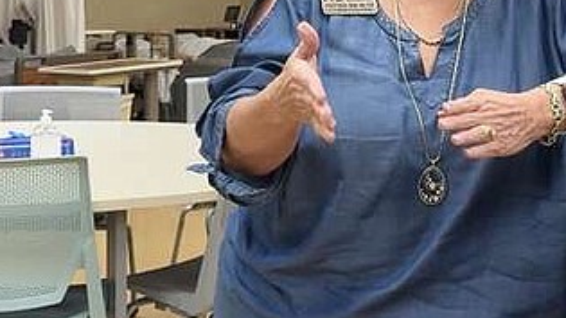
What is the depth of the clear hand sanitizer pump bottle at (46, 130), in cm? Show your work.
Edge pixels: (46, 109), (46, 158)
True size ≈ 14.2 cm
Apparent size = 158 - 109 = 49 px
Focal length ≈ 1480 px
Depth = focal length × true size / apparent size = 1480 × 14.2 / 49 = 428.9 cm
